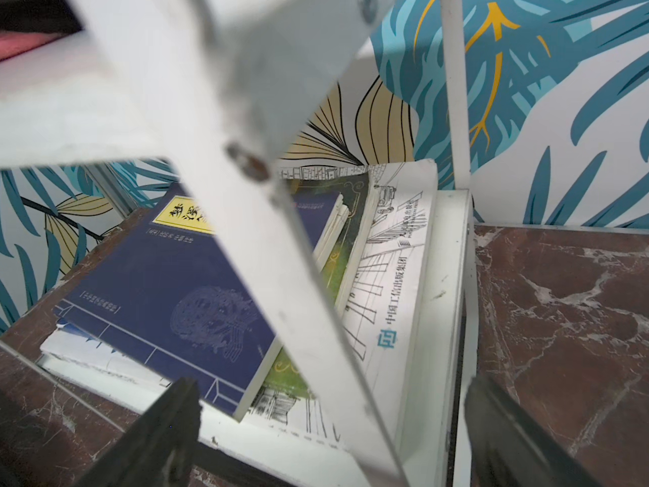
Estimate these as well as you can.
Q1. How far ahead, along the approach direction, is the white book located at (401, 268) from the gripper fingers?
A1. 10.6 cm

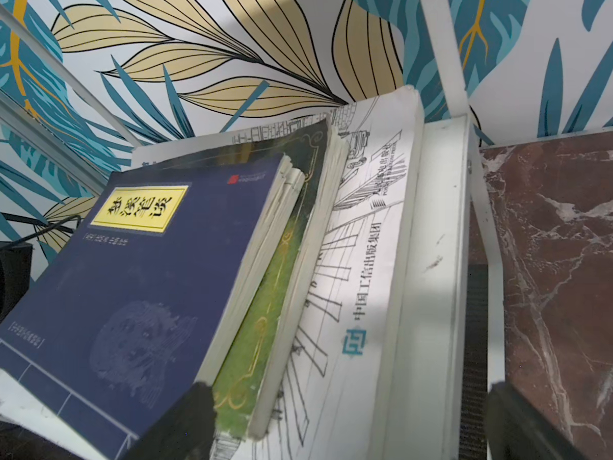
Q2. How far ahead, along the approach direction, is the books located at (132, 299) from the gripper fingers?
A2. 7.1 cm

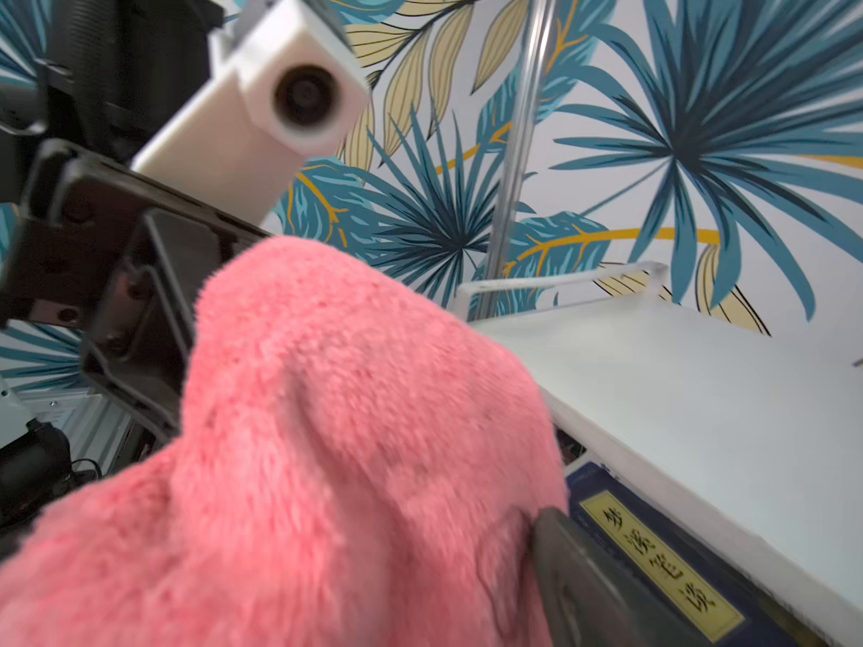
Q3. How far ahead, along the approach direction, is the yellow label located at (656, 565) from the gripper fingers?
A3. 8.7 cm

